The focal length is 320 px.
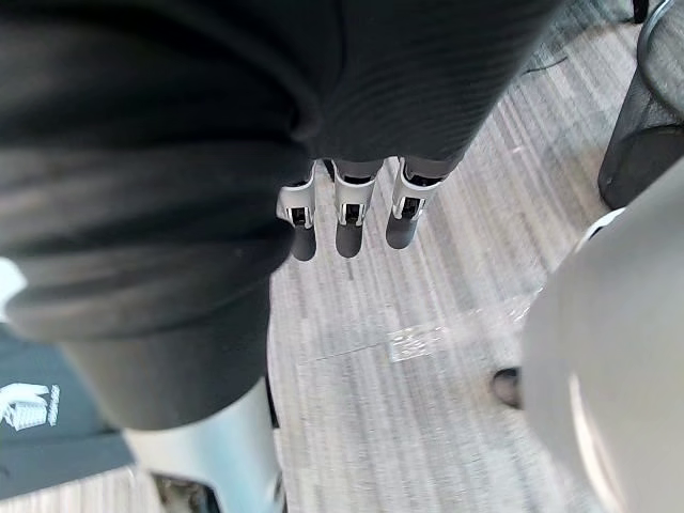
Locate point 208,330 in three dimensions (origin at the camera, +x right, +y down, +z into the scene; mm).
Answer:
(-22, 11, 57)

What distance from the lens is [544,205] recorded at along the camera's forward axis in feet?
1.824

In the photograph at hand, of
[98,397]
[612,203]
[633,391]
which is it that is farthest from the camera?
[612,203]

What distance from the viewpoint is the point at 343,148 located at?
0.075 meters

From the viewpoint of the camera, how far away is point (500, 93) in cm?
6.8

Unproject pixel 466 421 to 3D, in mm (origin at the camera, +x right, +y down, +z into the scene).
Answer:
(218, 248, 523)

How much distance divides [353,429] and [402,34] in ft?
2.085

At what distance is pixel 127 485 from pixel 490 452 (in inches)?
33.55

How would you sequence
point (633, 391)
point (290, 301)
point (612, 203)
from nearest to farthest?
point (633, 391)
point (612, 203)
point (290, 301)

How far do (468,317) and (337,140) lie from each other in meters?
0.552

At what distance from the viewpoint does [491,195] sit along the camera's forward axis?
0.596 meters

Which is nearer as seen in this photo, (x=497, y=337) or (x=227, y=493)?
(x=227, y=493)

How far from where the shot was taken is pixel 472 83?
0.204ft

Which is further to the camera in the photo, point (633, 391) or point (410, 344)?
point (410, 344)

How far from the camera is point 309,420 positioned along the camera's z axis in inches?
24.89

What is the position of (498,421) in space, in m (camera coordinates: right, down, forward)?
(0.261, 0.240, 0.506)

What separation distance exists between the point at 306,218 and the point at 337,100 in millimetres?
91

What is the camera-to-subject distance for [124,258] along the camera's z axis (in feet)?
0.158

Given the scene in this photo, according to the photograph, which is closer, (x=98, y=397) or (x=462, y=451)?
(x=98, y=397)

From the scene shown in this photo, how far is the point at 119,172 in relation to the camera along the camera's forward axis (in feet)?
0.138

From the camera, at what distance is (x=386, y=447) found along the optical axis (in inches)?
22.13

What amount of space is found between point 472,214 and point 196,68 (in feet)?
2.067

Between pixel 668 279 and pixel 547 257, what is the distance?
44.7 cm
